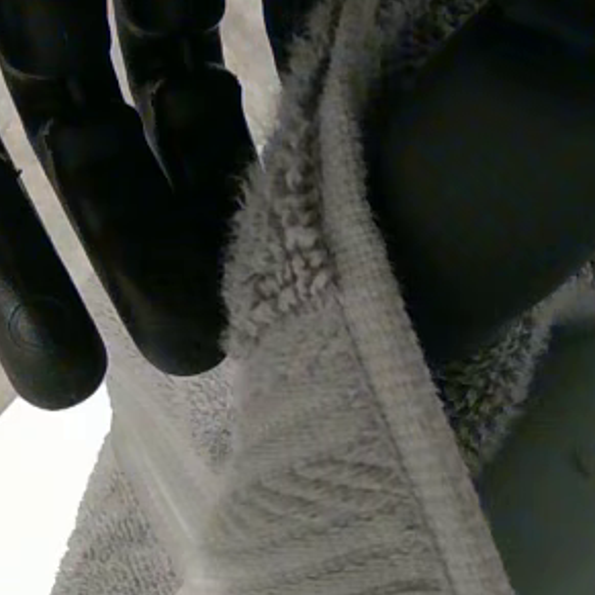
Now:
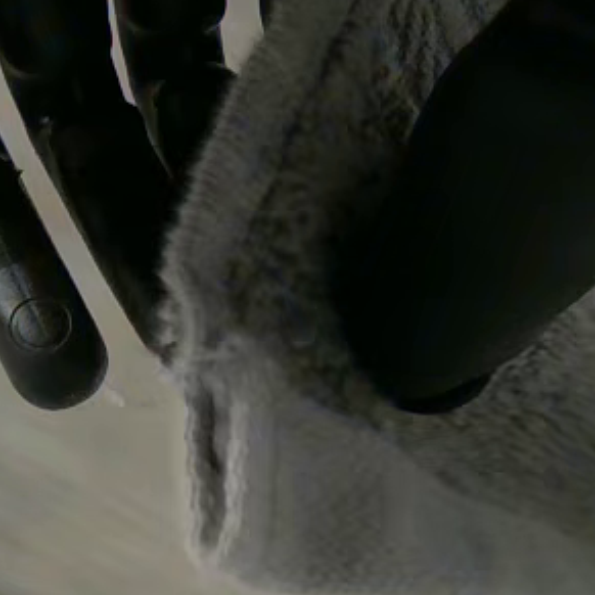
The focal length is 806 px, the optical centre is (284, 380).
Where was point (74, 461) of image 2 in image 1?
out of view
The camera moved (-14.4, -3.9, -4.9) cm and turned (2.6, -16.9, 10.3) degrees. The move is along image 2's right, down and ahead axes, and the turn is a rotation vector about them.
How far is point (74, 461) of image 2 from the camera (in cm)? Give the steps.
Match in image 1: out of view, so can't triangulate
Depth ≈ 68.3 cm
